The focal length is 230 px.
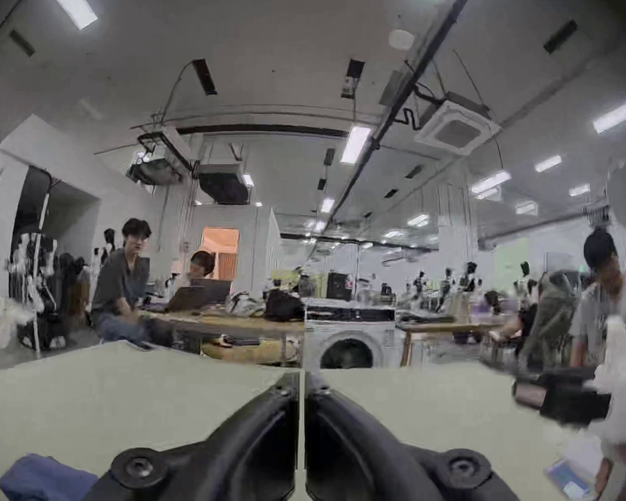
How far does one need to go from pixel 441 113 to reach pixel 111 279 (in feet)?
12.90

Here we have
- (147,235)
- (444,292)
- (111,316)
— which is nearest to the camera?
(111,316)

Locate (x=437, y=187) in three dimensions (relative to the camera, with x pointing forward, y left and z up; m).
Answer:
(6.690, -4.059, 2.110)

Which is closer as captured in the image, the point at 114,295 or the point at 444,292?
the point at 114,295

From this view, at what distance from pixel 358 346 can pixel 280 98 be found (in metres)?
5.48

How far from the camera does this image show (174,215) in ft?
17.82

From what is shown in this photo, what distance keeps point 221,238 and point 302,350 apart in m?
5.64

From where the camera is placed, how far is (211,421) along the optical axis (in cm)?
45.3

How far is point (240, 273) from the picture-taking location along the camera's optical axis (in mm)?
6082

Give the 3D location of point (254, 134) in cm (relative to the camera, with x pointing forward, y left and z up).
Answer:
(621.9, 168.5, 350.2)

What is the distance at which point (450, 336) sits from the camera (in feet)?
12.09

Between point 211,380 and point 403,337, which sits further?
point 403,337

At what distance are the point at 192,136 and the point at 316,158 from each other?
398.4 cm

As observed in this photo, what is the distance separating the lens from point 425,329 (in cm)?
135.3

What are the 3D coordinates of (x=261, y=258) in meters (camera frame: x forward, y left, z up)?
(6.289, 1.436, -0.204)

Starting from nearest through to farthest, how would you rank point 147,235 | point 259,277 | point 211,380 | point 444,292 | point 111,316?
point 211,380, point 111,316, point 147,235, point 444,292, point 259,277

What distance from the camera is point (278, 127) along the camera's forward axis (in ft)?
12.37

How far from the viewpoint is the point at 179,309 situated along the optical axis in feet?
4.14

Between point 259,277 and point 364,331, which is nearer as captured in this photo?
point 364,331

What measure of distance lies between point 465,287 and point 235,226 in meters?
5.86

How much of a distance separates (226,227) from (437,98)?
19.031 ft

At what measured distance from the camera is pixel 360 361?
4.435ft

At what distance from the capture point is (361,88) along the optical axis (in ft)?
14.05
